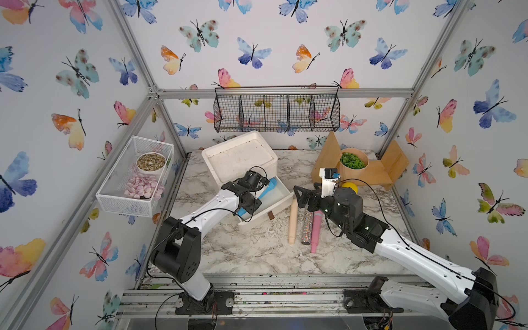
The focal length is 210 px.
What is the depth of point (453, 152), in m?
0.76
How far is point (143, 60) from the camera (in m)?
0.84
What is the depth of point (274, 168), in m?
0.88
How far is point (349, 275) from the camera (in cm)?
82.4
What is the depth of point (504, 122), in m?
0.59
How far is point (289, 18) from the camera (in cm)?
75.7
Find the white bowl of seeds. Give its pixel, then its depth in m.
(148, 162), 0.735 m
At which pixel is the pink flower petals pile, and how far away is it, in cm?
(140, 186), 63.7 cm
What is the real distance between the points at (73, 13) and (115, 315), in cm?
96.8
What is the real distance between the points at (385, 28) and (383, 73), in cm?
17.1
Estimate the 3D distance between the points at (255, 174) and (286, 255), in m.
0.39
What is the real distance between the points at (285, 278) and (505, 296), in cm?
66.0
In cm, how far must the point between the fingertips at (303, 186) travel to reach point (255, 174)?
17.3
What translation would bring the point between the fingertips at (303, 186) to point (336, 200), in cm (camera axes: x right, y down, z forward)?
5.6, 2.6, -19.5
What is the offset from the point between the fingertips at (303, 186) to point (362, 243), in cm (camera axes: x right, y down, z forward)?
11.8, 13.4, -20.5
